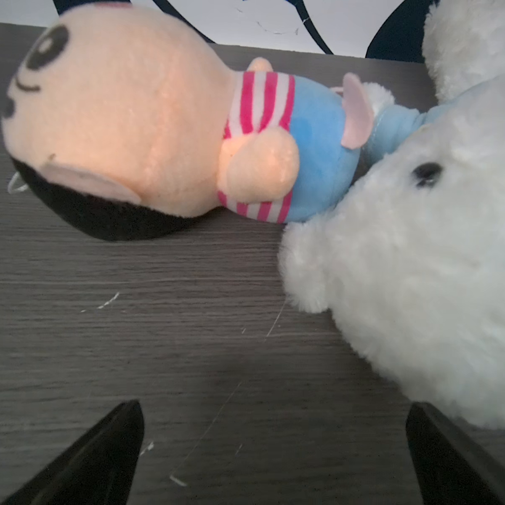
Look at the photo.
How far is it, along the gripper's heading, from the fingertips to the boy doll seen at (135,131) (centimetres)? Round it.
5 centimetres
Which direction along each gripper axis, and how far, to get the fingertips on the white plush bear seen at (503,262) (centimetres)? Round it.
right: 7 centimetres, up: 5 centimetres and forward: 2 centimetres
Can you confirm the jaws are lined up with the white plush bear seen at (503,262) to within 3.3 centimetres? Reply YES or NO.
NO
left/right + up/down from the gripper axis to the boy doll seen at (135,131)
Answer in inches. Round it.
left: 2 inches and up: 3 inches
